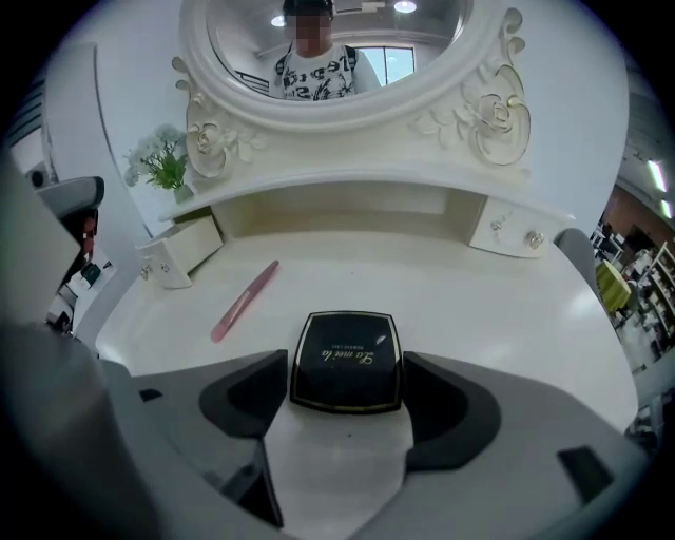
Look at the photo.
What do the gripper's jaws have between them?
The gripper has a black compact with gold lettering between its jaws.
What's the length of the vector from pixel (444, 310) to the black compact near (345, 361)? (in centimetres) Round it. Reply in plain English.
The real-world distance between pixel (444, 310) and the black compact near (345, 361) is approximately 10 cm.
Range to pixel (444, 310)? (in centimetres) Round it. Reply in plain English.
Relative to the camera, pixel (444, 310) sits at a depth of 13 cm.
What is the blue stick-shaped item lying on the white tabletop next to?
The stick-shaped item is pink, not blue.
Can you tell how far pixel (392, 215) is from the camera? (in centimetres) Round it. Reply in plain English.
The depth of pixel (392, 215) is 26 cm.
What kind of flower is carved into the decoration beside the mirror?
Rose
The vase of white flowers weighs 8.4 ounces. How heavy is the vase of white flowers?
8.4 ounces
